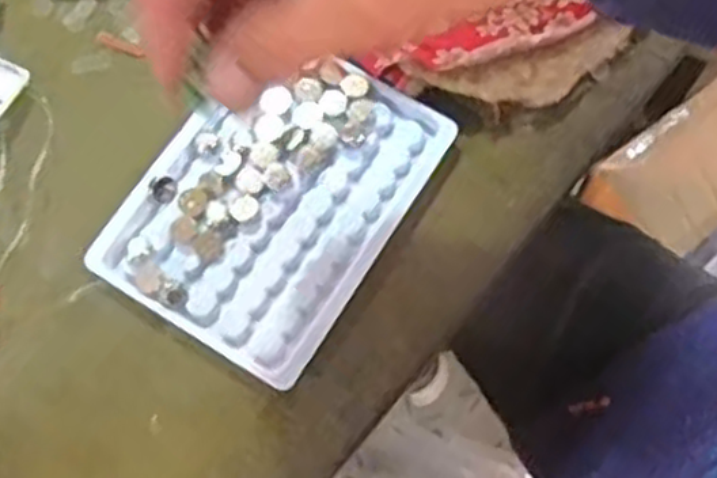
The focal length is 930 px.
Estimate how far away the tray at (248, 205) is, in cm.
37.8
